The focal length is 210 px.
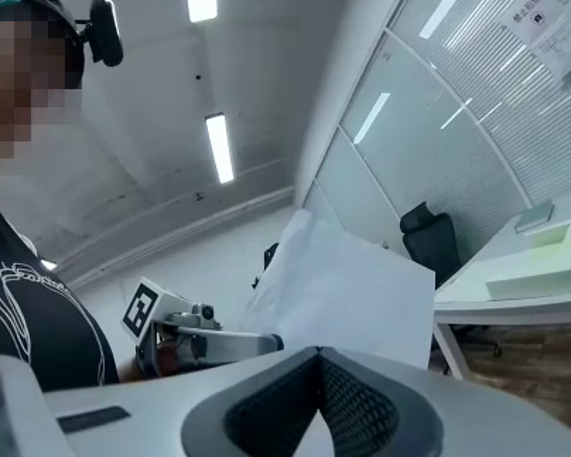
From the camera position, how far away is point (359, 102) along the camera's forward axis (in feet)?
5.972

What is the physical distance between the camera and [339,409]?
2.81 inches

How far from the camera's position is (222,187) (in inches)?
162.29

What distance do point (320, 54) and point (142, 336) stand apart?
2747 mm

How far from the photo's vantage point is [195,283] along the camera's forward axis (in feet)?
13.229

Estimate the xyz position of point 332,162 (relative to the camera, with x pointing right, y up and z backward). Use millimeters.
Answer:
(589, 864, -2651)

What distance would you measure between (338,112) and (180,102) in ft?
6.989

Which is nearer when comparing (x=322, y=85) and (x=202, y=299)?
(x=322, y=85)

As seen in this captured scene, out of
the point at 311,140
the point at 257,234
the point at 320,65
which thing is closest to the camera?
the point at 320,65

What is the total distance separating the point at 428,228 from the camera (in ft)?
4.564

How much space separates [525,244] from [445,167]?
3.083 feet

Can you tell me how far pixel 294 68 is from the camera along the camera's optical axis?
254.5cm

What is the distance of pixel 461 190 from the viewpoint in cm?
117.8

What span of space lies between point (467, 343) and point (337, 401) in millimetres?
1760

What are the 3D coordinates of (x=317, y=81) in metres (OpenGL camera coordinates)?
(0.314, 1.734, -2.249)

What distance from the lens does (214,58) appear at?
2220mm

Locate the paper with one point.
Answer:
(348, 292)

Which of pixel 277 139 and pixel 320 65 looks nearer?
pixel 320 65
